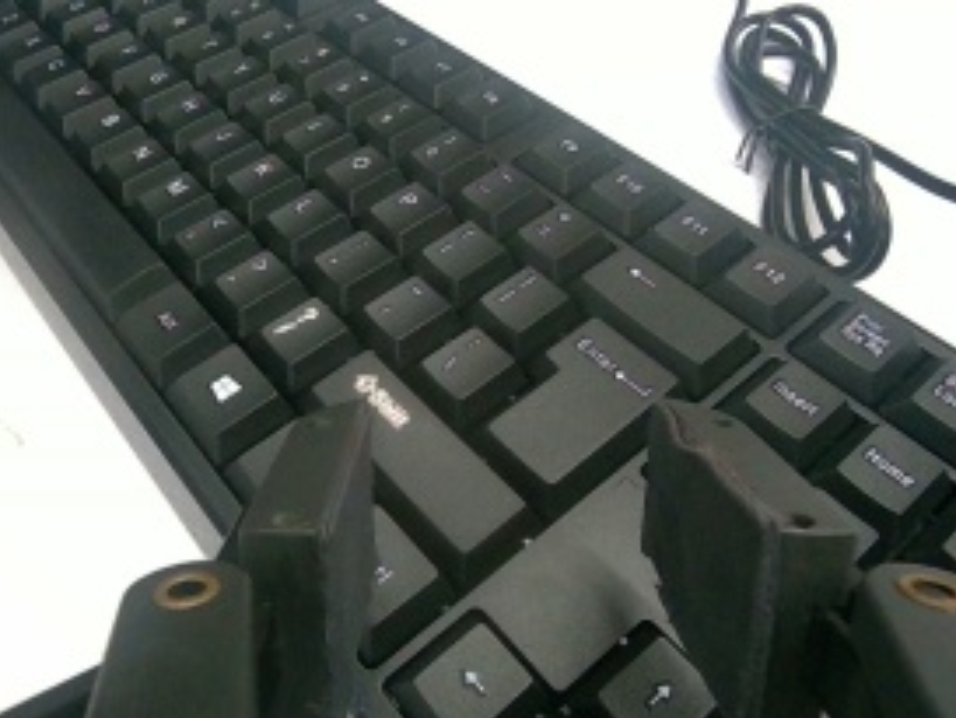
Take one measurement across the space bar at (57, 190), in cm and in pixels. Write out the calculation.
True size ~ 1.6 cm
Opposite edges: (29, 214), (81, 172)
Apparent size = sqrt((81 - 29)**2 + (214 - 172)**2) = 67 px
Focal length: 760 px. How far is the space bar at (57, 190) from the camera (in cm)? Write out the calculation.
Depth = focal length * true size / apparent size = 760 * 1.6 / 67 = 18.1 cm
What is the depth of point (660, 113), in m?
0.225
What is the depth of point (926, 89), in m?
0.229
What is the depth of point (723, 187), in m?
0.206
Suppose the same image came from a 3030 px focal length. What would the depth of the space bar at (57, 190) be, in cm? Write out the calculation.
Depth = focal length * true size / apparent size = 3030 * 1.6 / 67 = 72.4 cm
